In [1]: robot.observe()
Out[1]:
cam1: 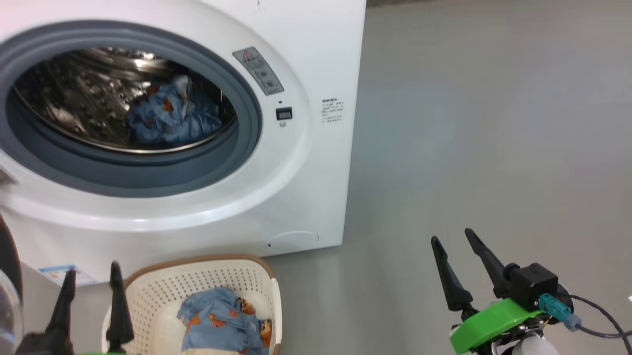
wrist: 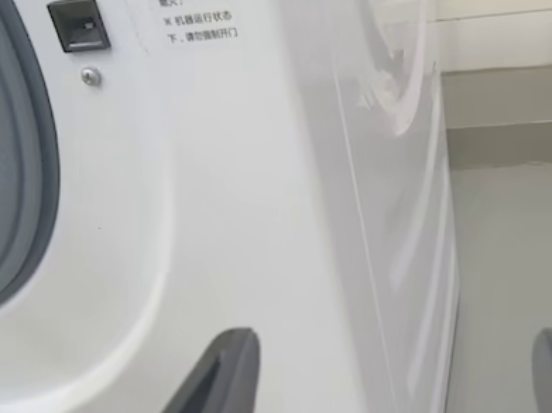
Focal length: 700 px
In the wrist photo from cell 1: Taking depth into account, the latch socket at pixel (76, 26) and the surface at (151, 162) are 0.067 m apart.
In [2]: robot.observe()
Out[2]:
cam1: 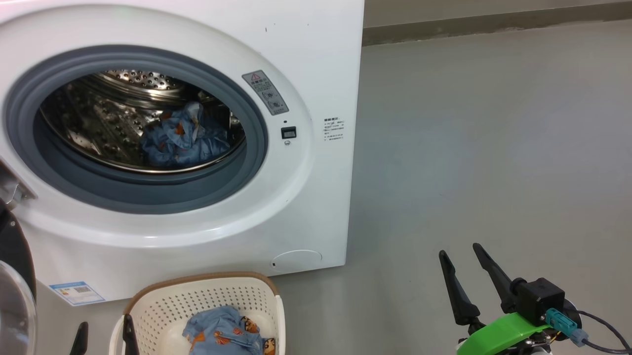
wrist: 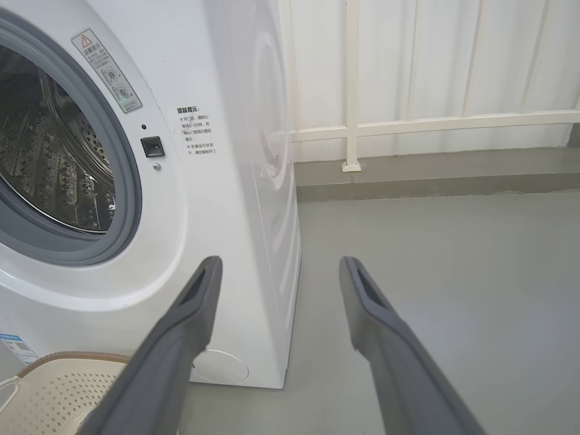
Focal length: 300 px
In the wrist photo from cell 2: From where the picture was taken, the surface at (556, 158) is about 1.069 m away.
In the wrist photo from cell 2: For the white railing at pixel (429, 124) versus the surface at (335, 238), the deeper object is the white railing at pixel (429, 124).
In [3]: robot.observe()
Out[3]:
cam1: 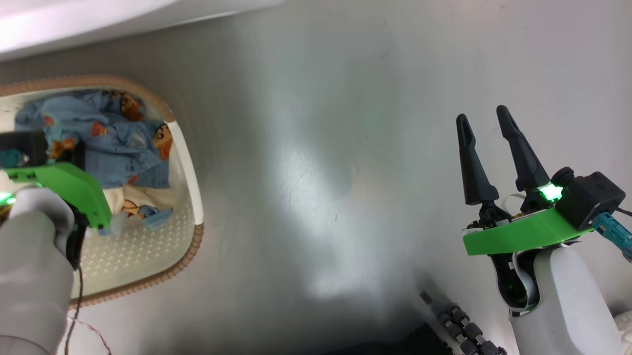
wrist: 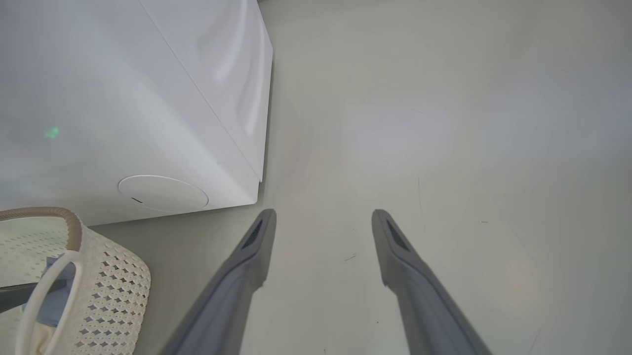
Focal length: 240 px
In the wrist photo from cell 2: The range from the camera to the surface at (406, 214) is 0.979 m.
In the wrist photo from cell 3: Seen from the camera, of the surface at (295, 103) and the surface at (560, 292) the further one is the surface at (295, 103).
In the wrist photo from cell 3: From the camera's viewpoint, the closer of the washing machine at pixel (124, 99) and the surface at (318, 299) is the washing machine at pixel (124, 99).
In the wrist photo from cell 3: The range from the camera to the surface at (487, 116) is 0.372 m.
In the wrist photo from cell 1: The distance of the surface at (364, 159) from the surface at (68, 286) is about 0.180 m.
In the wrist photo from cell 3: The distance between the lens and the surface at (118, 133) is 0.217 m.
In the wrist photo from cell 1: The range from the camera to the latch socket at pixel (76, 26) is 0.313 m.
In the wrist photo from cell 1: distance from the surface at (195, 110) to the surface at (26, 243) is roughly 0.151 m
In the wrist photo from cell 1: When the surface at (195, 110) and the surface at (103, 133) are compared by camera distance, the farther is the surface at (103, 133).
